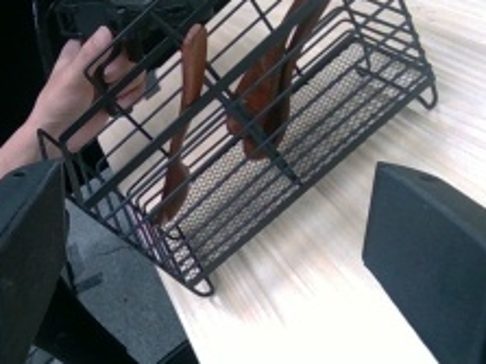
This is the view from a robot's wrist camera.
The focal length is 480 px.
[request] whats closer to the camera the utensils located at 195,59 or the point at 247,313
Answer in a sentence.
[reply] Between the utensils located at 195,59 and the point at 247,313, the one that comes first in depth is the utensils located at 195,59.
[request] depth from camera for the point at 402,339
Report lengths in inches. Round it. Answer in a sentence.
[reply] The distance from the camera to the point at 402,339 is 10 in.
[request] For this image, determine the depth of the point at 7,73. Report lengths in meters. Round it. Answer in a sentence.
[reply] In camera coordinates, the point at 7,73 has a depth of 1.01 m.
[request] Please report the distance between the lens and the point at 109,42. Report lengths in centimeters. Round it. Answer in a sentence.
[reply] The point at 109,42 appears at a camera distance of 32 cm.
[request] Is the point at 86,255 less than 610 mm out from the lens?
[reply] No
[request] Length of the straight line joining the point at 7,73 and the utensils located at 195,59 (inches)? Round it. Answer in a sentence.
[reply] The distance separating the point at 7,73 and the utensils located at 195,59 is roughly 38 in.
